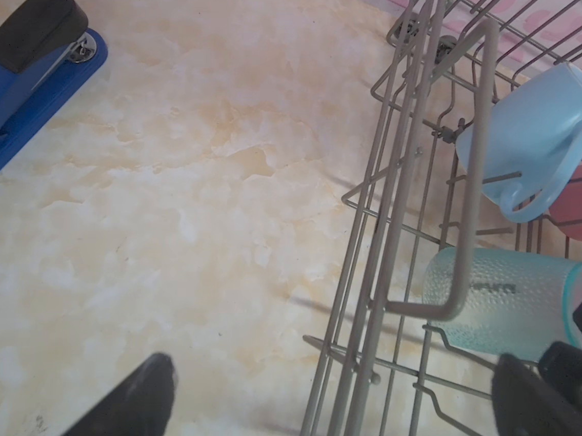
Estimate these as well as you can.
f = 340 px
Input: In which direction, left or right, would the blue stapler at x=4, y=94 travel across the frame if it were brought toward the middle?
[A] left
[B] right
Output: B
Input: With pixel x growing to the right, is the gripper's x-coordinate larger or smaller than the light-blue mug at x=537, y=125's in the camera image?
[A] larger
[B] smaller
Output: B
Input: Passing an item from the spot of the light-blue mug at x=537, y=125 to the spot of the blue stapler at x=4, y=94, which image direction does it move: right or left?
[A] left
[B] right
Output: A
